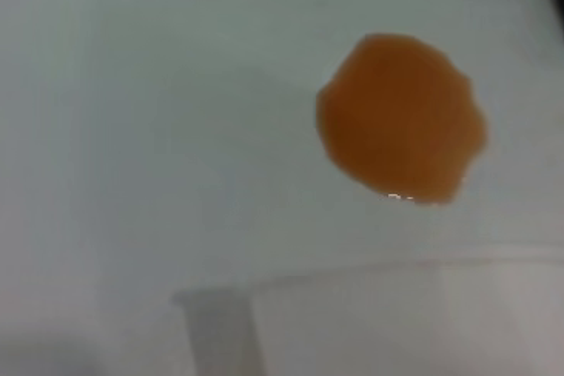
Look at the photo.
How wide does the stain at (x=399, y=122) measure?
roughly 0.045 meters
